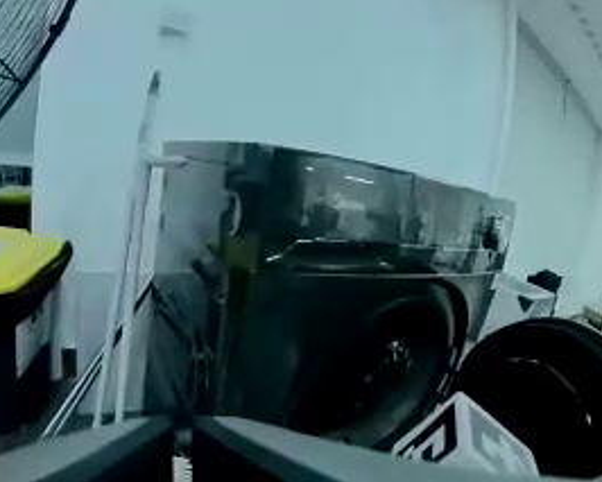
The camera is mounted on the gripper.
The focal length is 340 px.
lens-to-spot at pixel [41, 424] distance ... 0.628 meters
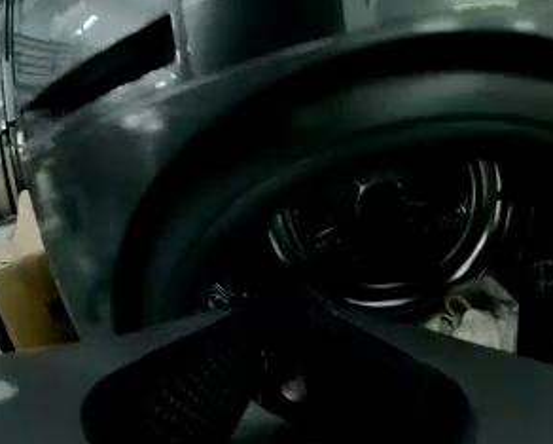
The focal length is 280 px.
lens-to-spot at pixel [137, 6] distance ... 0.122 meters
